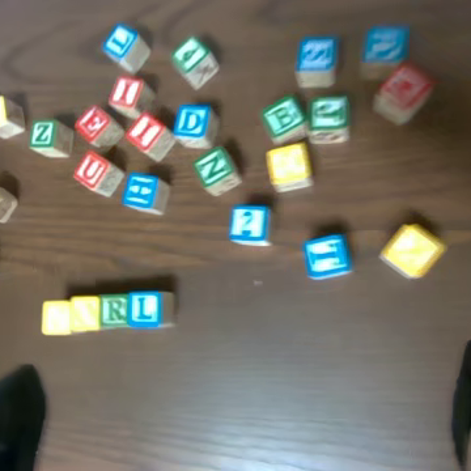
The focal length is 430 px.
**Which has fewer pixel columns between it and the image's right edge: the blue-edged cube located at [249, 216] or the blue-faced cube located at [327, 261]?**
The blue-faced cube.

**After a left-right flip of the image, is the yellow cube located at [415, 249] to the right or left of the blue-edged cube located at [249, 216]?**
Left.

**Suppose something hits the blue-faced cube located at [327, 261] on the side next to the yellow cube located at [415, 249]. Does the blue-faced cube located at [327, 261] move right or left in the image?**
Left.

